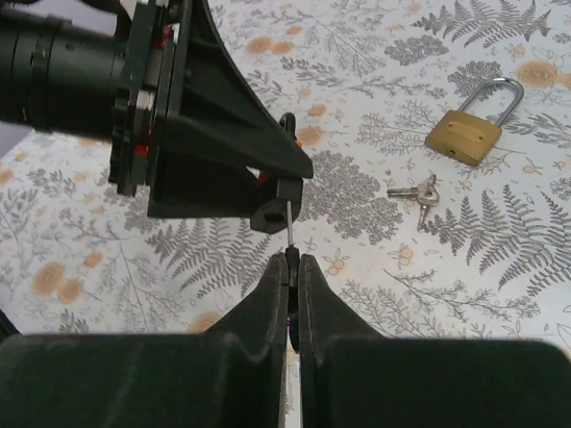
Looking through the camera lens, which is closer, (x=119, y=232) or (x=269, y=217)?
(x=269, y=217)

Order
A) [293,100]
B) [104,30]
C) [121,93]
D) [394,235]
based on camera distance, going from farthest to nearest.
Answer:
[104,30] > [293,100] > [394,235] > [121,93]

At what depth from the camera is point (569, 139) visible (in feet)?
1.211

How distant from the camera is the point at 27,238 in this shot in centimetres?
50.3

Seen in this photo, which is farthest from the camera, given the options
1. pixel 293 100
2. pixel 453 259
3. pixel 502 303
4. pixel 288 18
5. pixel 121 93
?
pixel 288 18

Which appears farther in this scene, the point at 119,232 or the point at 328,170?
the point at 119,232

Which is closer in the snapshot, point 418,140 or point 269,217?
point 269,217

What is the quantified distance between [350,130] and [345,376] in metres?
0.433

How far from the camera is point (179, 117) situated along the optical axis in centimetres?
17.7

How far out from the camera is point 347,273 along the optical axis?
362 millimetres

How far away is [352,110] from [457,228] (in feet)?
0.611

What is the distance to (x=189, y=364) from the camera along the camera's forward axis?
0.110 feet

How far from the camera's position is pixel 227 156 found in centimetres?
19.9

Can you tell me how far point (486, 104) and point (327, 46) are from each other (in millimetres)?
224

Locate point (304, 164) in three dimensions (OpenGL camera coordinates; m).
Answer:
(0.010, 0.027, -0.219)

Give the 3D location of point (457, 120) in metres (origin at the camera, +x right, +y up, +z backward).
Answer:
(0.171, 0.093, -0.397)

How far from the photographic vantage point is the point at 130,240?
17.92 inches

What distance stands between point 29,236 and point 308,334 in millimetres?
529

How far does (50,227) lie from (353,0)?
0.506 meters

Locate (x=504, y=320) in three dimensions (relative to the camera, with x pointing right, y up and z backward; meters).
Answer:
(0.168, -0.081, -0.306)

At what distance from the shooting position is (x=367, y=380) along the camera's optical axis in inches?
1.27

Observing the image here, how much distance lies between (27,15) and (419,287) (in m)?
0.315

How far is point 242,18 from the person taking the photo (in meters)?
0.635
